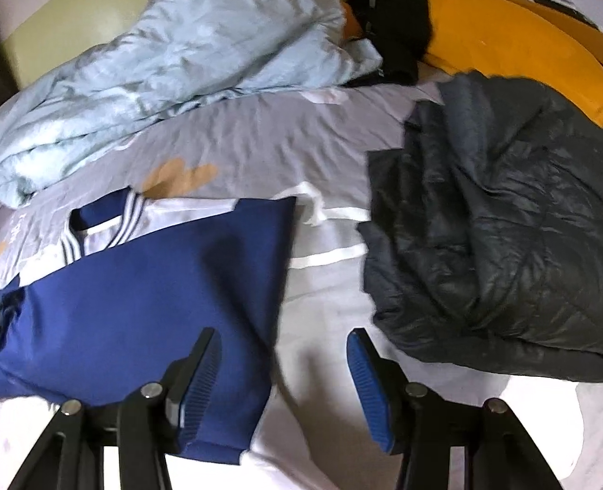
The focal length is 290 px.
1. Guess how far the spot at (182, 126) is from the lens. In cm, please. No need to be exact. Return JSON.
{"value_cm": 52}
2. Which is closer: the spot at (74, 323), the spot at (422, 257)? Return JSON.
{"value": "spot at (422, 257)"}
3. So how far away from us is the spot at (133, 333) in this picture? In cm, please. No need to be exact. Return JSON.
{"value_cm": 22}
